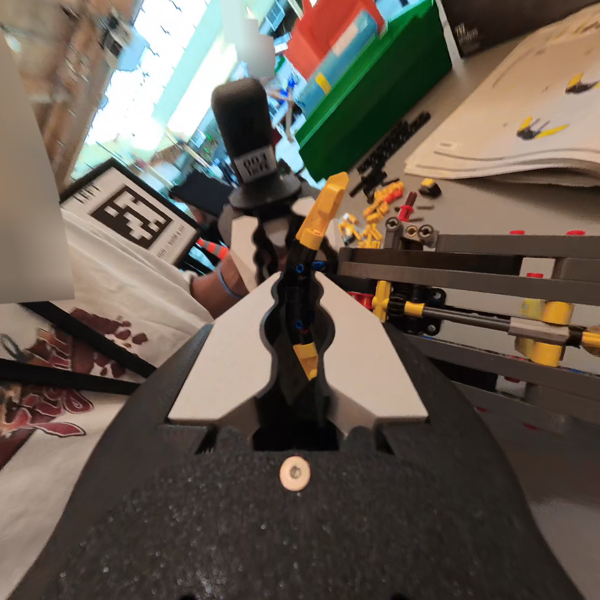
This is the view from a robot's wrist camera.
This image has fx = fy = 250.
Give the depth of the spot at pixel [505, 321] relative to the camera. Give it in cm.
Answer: 10.3
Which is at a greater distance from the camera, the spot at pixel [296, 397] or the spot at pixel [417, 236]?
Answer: spot at pixel [296, 397]
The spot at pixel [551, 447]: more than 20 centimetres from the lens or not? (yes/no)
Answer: no
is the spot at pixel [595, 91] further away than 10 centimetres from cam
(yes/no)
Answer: yes
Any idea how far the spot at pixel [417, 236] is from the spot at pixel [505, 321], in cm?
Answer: 5.2
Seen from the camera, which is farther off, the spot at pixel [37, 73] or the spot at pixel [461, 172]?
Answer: spot at pixel [37, 73]
